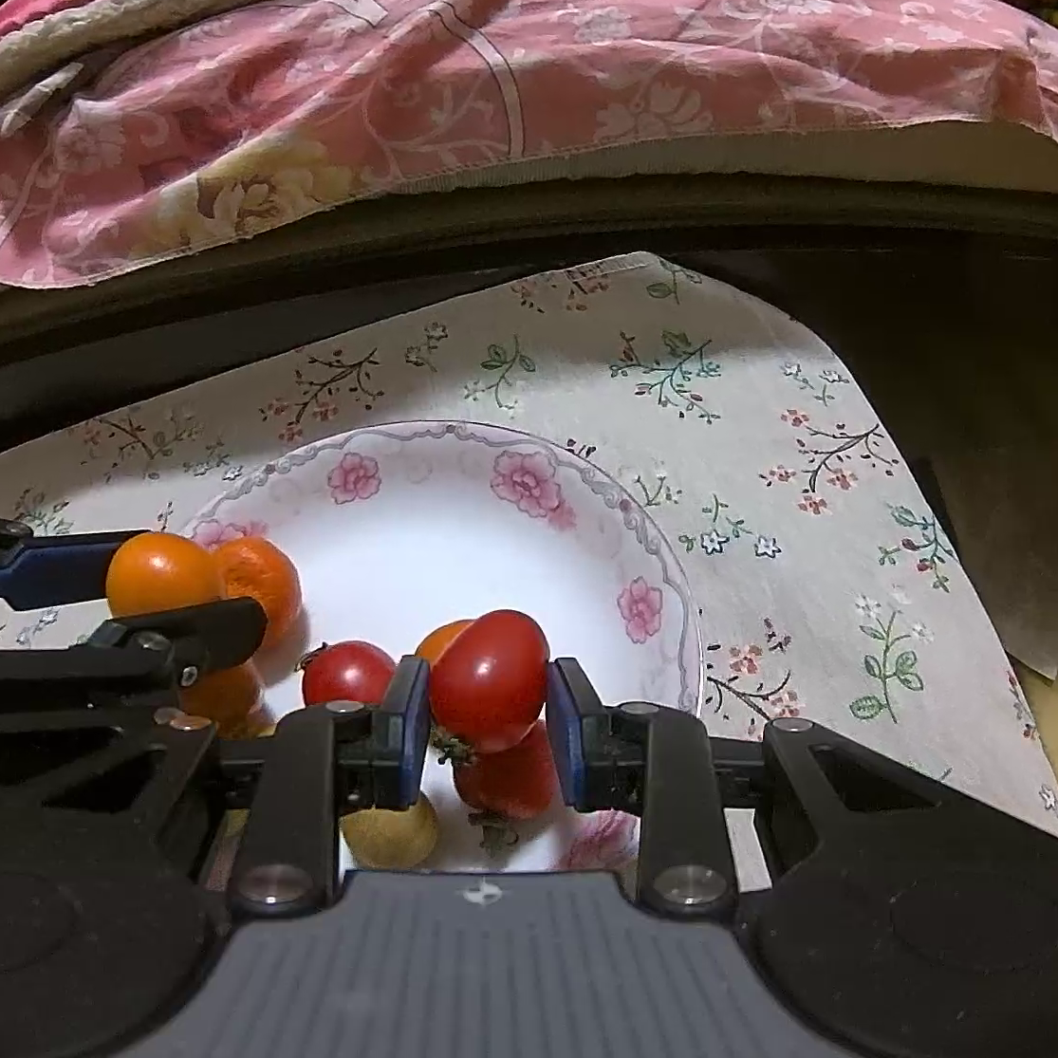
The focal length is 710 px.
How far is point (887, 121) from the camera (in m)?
0.228
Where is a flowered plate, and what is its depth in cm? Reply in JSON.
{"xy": [418, 525], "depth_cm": 24.6}
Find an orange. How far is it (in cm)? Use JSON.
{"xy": [250, 568], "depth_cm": 20.8}
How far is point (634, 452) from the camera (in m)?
0.266
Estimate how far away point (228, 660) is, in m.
0.165
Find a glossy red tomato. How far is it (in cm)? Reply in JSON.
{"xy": [513, 782], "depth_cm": 16.6}
